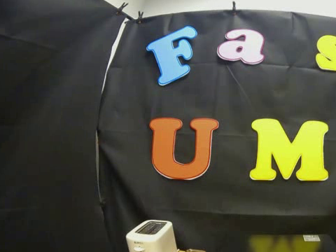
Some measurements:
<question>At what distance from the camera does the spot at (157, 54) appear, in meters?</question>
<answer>Around 1.077 m.</answer>
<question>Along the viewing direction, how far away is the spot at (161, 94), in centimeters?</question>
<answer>101.8 cm, roughly.</answer>
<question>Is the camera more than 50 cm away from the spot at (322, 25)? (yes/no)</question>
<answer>yes</answer>
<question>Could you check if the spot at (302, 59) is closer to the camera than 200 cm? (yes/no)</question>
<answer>yes</answer>
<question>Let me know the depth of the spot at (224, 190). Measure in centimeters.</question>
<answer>Maybe 81.4 cm.</answer>
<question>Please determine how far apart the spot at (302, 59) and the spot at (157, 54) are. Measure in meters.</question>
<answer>Somewhere around 0.685 m.</answer>
